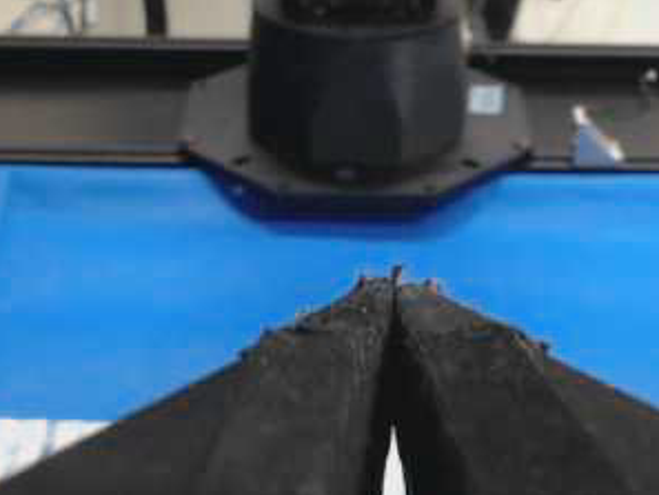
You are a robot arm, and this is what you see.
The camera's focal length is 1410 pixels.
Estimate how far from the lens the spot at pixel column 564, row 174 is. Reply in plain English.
The z-distance from the camera to the spot at pixel column 564, row 174 is 0.843 metres.
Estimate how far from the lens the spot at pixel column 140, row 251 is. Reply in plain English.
The z-distance from the camera to the spot at pixel column 140, row 251 is 0.761 metres.
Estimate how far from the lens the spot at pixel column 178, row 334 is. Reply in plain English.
The z-distance from the camera to the spot at pixel column 178, row 334 is 0.692 metres.
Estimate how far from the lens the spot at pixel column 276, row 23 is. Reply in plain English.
The z-distance from the camera to the spot at pixel column 276, row 23 is 0.771 metres.
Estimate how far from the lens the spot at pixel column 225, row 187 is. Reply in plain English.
The z-distance from the camera to the spot at pixel column 225, row 187 is 0.826 metres.
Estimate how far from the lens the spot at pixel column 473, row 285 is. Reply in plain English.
The z-distance from the camera to the spot at pixel column 473, row 285 is 0.733 metres.
